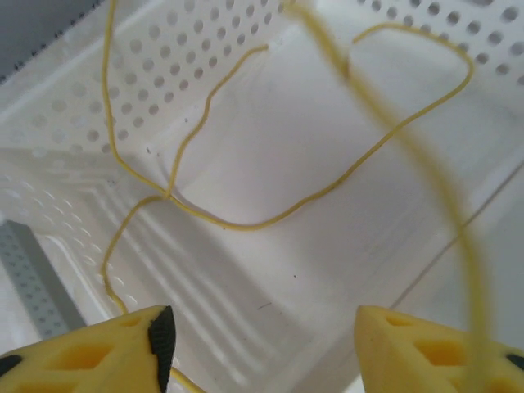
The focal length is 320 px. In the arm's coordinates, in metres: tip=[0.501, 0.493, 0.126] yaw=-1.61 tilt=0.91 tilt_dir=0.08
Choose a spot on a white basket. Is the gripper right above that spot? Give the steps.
White basket: pixel (49, 106)
Going straight down, the gripper lands at: (291, 337)
Error right in the picture ~ -0.132 m
Error up in the picture ~ 0.125 m
Picture right, in the arm's axes = (cos(yaw), sin(yaw)) = (cos(-1.61), sin(-1.61)) = (-0.039, -0.999)
Picture up, in the arm's axes = (-sin(yaw), cos(yaw)) = (0.999, -0.039)
Move = error right * picture right + error up * picture up = -0.132 * (-0.039, -0.999) + 0.125 * (0.999, -0.039) = (0.130, 0.127) m
Goal = tip + move = (0.501, 0.493) + (0.130, 0.127) = (0.631, 0.620) m
Length of the move = sqrt(0.130**2 + 0.127**2) = 0.182 m
Lined up (within 0.02 m)? 0.182 >= 0.02, so no
